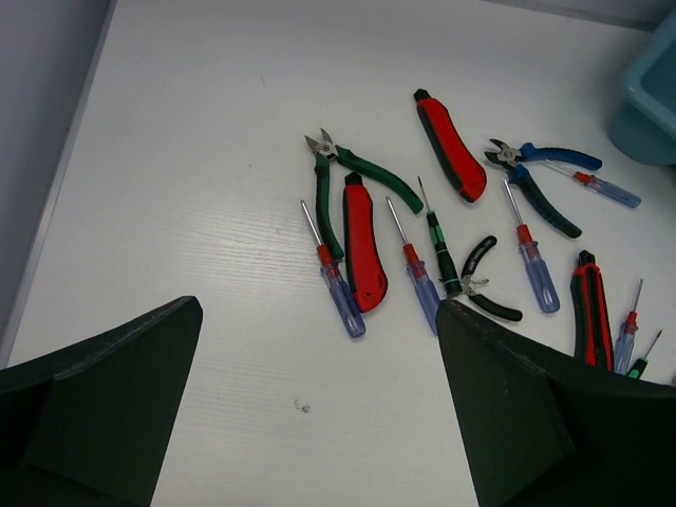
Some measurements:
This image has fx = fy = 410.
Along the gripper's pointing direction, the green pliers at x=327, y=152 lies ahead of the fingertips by 0.305 metres.
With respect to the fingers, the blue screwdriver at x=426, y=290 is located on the right.
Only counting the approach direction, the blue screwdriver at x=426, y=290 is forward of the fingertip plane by 0.170 metres.
